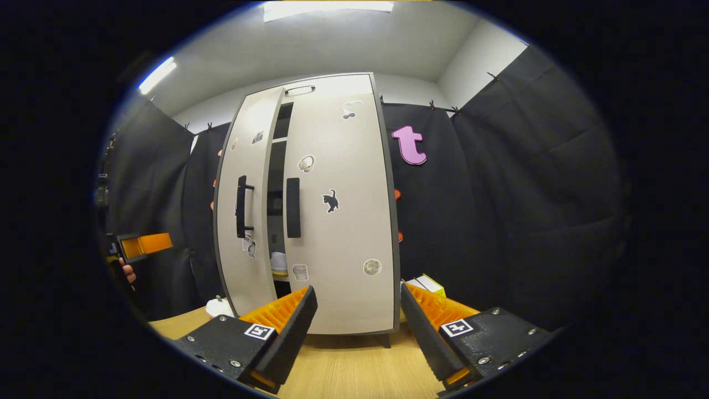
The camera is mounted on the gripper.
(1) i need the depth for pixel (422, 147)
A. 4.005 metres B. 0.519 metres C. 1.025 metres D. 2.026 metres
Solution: C
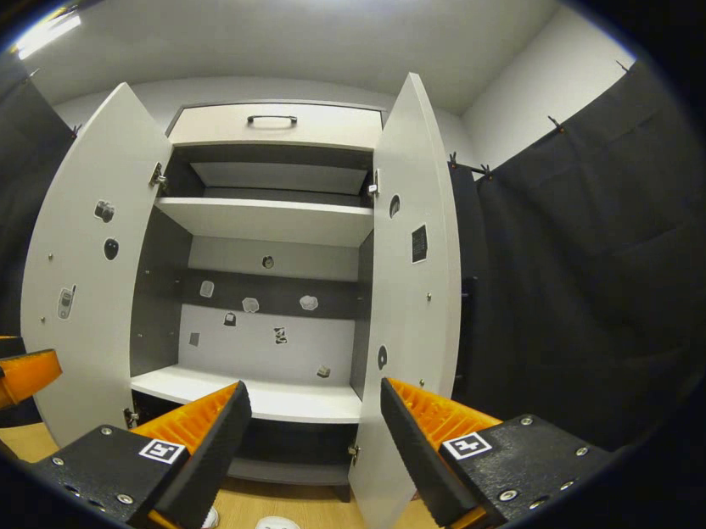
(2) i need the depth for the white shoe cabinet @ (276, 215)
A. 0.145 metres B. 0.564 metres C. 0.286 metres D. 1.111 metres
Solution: B
